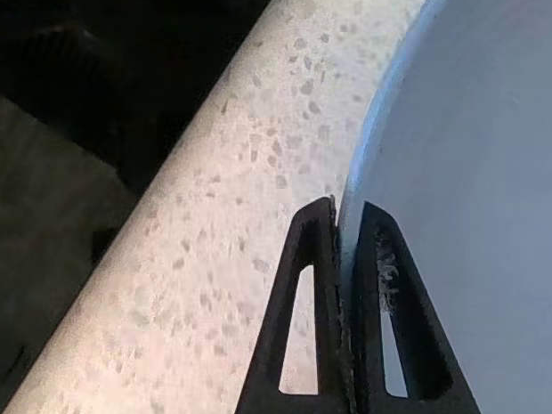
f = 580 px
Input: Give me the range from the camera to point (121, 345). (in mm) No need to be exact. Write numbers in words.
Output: one hundred sixty-two millimetres
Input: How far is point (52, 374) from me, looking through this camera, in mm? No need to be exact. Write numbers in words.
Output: one hundred sixty millimetres
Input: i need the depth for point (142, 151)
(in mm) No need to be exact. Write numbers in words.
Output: one hundred sixty millimetres
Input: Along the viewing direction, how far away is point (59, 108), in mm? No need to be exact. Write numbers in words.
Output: one hundred fifty-seven millimetres
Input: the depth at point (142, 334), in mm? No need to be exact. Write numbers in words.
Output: one hundred sixty-two millimetres
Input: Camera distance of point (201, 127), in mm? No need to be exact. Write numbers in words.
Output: one hundred sixty-three millimetres
